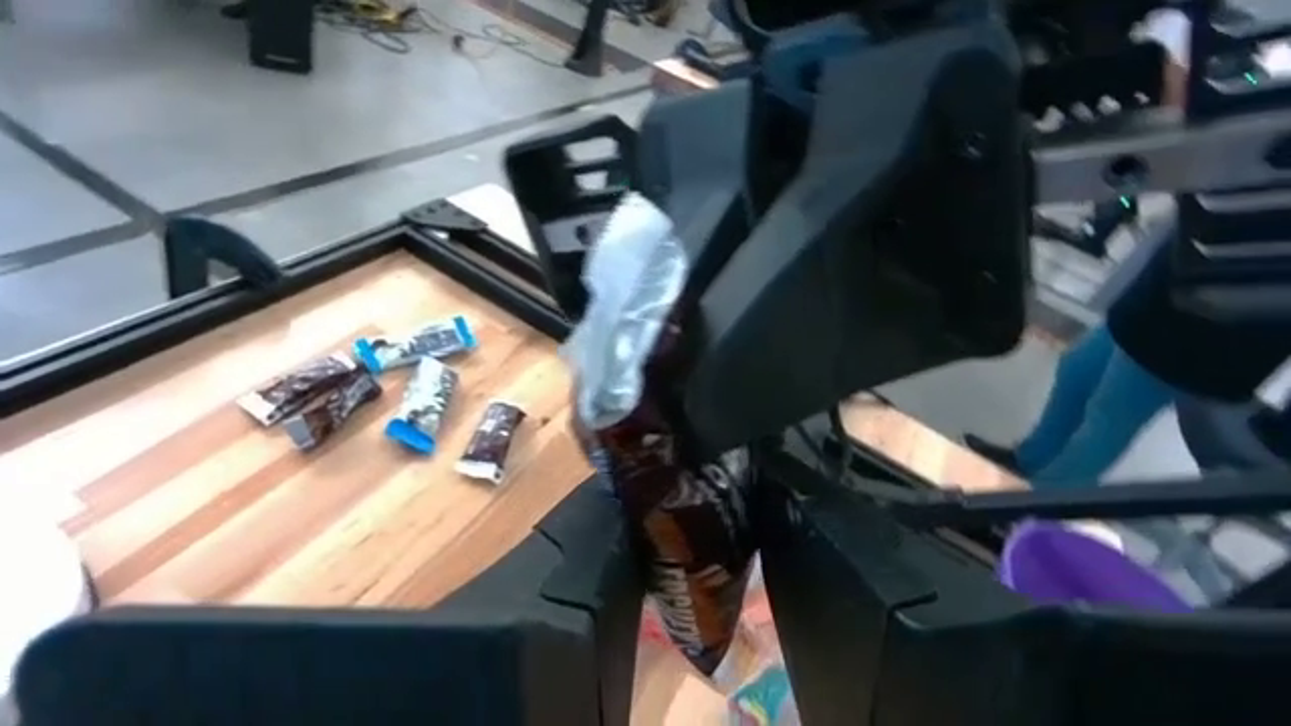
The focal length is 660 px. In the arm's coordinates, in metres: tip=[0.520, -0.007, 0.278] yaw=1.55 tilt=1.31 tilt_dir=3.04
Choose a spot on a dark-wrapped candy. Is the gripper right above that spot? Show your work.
Dark-wrapped candy: pixel (676, 513)
Where the gripper would land: (710, 482)
Error right in the image ~ -0.011 m
Error up in the image ~ -0.018 m
Image right, in the arm's axes = (cos(yaw), sin(yaw)) = (cos(1.55), sin(1.55)) = (0.021, 1.000)
Image up, in the arm's axes = (-sin(yaw), cos(yaw)) = (-1.000, 0.021)
Move = error right * image right + error up * image up = -0.011 * (0.021, 1.000) + (-0.018) * (-1.000, 0.021) = (0.018, -0.011) m
New position = tip + move = (0.520, -0.007) + (0.018, -0.011) = (0.538, -0.018) m
Length of the move = sqrt(0.018**2 + (-0.011)**2) = 0.021 m
Lined up (within 0.02 m)? 0.021 >= 0.02, so no
